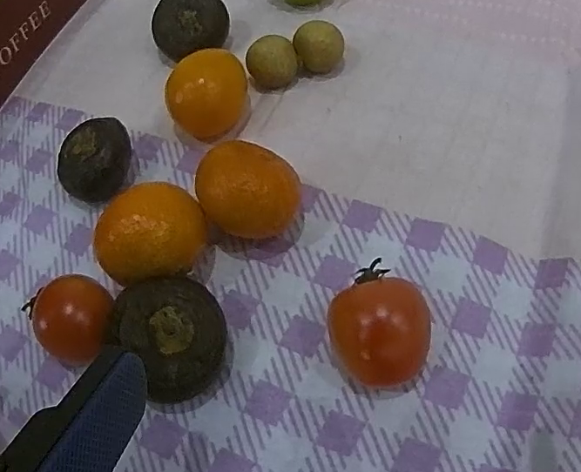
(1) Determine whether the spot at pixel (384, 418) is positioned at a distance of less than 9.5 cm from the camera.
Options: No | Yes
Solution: No
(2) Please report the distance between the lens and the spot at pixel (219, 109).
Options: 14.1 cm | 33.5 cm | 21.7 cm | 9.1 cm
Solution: 21.7 cm
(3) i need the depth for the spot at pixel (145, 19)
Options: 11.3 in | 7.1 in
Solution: 11.3 in
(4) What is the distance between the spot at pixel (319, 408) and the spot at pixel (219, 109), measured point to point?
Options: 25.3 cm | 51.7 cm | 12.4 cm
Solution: 12.4 cm
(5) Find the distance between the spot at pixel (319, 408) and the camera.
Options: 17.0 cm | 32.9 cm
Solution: 17.0 cm
